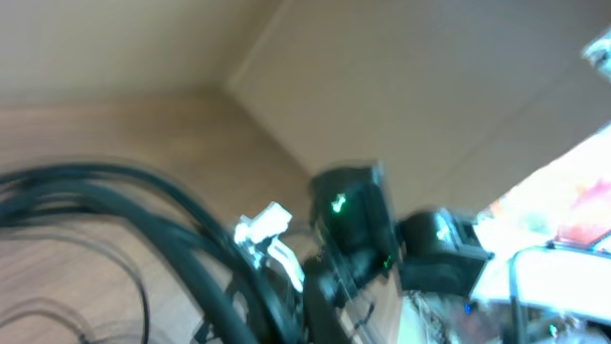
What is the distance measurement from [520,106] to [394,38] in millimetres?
335

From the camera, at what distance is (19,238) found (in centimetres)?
38.4

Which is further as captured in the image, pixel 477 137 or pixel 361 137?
pixel 361 137

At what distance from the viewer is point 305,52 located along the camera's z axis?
0.894 m

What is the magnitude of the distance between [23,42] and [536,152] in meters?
1.010

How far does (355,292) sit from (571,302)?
196mm

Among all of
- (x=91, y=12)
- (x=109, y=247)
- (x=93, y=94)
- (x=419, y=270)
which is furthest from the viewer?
(x=93, y=94)

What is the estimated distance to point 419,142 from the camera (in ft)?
2.821

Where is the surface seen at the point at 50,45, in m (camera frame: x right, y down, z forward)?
(-0.387, -0.192, 0.487)

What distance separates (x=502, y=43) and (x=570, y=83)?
16.7 cm

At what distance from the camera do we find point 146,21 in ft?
1.941

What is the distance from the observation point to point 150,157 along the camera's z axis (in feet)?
2.029

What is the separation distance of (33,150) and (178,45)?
1.187ft

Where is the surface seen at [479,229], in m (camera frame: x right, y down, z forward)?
(0.170, 0.057, 0.319)

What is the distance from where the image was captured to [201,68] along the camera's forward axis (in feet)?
2.778

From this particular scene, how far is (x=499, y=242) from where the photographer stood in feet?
1.005

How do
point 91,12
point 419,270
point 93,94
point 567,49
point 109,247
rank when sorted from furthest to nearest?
1. point 567,49
2. point 93,94
3. point 91,12
4. point 109,247
5. point 419,270

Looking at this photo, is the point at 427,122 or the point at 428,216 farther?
the point at 427,122

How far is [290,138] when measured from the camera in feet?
3.257

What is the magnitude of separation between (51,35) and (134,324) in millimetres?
431

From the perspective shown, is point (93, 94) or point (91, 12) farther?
point (93, 94)

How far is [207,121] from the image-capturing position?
0.837m

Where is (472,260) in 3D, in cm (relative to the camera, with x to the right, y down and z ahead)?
(14.5, 7.7, 28.4)
